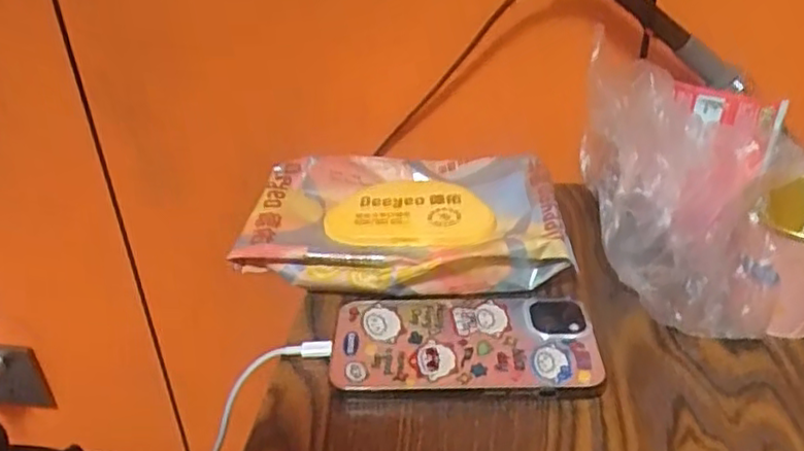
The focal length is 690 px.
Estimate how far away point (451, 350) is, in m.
0.390
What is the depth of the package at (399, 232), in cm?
47.5
